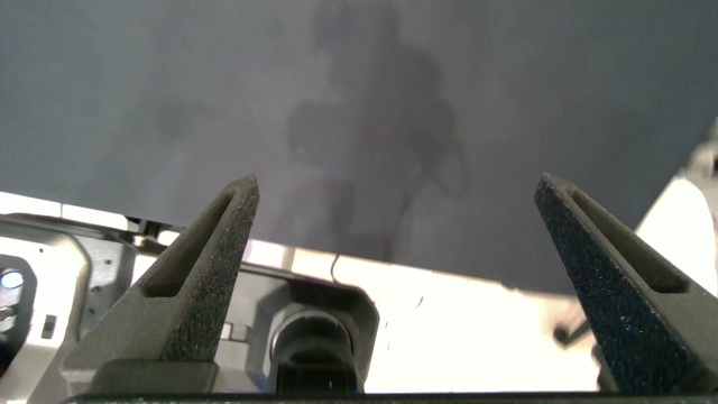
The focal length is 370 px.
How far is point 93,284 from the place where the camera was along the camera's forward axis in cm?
41.7

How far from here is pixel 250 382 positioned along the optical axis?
16.86 inches

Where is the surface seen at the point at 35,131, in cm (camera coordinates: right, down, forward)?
(-26.0, -5.6, 28.6)

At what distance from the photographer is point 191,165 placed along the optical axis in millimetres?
304

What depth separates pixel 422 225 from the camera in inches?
13.33

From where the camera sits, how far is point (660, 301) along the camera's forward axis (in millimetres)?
73

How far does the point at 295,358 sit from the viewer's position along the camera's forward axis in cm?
34.4

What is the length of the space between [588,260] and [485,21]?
22.0 cm

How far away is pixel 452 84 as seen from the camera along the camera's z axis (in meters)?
0.278

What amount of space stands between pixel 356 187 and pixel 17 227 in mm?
380

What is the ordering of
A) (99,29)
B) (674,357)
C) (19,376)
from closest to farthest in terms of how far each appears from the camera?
(674,357) → (99,29) → (19,376)

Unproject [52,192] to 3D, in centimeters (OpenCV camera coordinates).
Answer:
(-26.9, -0.9, 31.1)

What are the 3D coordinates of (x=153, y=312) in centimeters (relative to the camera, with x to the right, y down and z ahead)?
(-4.1, 2.1, 7.0)

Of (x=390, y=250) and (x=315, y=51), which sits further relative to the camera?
(x=390, y=250)

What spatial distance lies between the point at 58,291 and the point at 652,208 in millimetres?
615

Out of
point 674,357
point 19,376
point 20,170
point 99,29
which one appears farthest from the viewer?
point 19,376

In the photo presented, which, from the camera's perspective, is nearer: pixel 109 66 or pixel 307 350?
pixel 109 66

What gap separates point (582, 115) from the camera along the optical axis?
0.959ft

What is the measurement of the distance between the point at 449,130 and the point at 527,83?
6.8 cm

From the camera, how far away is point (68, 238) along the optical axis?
0.406 meters

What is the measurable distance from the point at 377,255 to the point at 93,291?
335mm

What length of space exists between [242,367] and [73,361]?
1.352 feet
